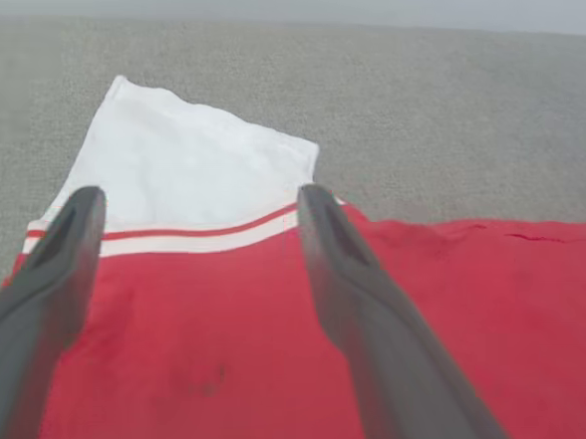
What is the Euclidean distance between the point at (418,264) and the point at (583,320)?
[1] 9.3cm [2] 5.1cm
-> 1
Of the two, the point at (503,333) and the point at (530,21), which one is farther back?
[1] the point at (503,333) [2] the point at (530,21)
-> 2
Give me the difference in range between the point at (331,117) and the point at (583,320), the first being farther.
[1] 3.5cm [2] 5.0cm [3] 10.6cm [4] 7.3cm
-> 2
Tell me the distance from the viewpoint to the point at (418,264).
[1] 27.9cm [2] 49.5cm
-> 1
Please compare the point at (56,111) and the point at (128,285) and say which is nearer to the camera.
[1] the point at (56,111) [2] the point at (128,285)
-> 2
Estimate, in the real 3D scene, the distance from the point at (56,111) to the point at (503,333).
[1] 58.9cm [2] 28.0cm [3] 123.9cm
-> 2
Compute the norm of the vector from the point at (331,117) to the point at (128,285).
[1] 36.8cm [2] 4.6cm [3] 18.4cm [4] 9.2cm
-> 3
